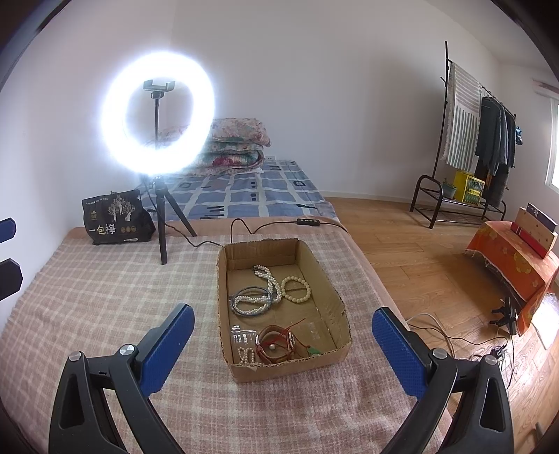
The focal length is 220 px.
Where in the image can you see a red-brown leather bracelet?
(276, 346)

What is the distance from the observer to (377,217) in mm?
1545

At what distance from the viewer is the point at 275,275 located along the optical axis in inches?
17.26

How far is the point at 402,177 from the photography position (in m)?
1.778

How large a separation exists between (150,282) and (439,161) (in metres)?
2.269

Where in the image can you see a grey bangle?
[245, 311]

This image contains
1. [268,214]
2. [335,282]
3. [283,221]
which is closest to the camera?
[335,282]

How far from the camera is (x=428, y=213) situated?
5.564 ft

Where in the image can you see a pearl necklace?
(276, 290)

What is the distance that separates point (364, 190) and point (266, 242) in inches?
65.90

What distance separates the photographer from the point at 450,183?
158.5cm

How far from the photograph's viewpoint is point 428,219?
4.931 ft

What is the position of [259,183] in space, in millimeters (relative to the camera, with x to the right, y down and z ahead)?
(-106, -290, 1021)

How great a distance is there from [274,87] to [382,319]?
1697 millimetres

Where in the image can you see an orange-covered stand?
(517, 265)

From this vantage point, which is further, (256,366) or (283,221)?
(283,221)

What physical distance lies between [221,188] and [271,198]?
27.7 cm

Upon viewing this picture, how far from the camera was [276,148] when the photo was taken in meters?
1.573

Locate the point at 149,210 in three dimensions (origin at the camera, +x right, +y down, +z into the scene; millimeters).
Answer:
(-513, -127, 720)

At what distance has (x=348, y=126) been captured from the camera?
150.5cm

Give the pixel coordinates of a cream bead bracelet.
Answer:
(296, 289)

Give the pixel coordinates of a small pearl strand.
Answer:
(246, 356)

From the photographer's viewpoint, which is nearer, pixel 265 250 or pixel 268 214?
pixel 265 250
